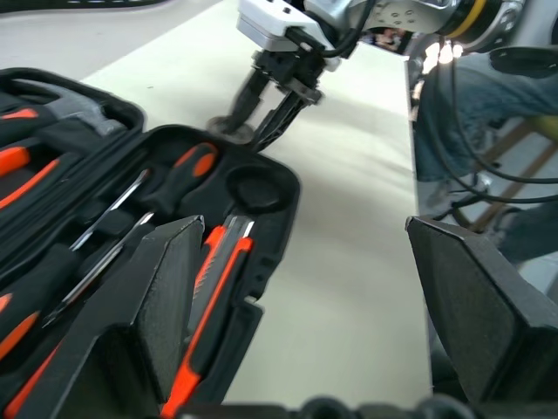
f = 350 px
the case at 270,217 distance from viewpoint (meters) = 0.27
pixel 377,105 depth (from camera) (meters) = 0.50
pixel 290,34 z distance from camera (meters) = 0.25
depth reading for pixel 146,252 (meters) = 0.07
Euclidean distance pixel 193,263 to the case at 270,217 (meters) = 0.17
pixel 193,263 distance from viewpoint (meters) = 0.10
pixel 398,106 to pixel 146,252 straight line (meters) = 0.52
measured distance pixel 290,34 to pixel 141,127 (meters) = 0.14
